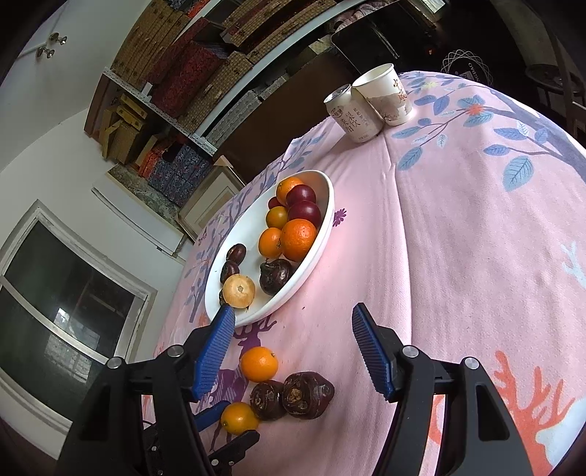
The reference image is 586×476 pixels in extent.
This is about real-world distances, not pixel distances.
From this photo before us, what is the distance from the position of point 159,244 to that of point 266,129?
1055 mm

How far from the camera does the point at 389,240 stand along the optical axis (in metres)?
0.189

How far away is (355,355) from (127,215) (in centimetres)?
164.8

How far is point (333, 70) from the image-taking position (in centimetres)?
77.5

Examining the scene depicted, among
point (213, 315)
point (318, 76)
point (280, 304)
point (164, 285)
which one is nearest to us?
point (280, 304)

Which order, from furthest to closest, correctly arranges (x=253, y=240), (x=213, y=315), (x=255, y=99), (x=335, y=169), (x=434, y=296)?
(x=255, y=99)
(x=253, y=240)
(x=335, y=169)
(x=213, y=315)
(x=434, y=296)

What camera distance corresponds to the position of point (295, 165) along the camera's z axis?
46.0 centimetres

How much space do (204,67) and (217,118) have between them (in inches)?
13.68

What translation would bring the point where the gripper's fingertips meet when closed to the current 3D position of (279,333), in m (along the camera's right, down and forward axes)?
(-0.016, 0.052, 0.097)

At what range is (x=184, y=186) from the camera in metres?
1.439

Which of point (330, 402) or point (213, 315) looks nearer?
point (330, 402)

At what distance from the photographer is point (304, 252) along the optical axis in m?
0.223

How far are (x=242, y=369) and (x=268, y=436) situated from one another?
73mm

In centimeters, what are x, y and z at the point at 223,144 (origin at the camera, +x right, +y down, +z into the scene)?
(-40.3, -59.5, 113.2)

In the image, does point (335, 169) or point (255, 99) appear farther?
point (255, 99)

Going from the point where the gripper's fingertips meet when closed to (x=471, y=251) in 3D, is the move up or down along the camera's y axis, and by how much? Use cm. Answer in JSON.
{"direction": "up", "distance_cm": 3.5}

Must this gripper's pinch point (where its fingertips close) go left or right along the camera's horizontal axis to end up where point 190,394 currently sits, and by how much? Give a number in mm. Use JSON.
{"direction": "left", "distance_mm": 35}

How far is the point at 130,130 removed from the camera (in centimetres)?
106.6

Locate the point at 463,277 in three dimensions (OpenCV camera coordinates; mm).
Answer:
(114, 19, 120)

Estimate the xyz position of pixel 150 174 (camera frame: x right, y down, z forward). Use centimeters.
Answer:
(-107.6, -56.2, 136.8)

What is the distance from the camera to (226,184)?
124.4cm

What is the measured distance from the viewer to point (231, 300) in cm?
26.6

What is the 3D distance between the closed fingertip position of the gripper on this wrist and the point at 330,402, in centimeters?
8.5

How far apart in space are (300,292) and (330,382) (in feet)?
0.358

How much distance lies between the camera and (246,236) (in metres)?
0.400

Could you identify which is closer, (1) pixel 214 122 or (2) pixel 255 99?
(2) pixel 255 99

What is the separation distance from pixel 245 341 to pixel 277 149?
106.4 centimetres
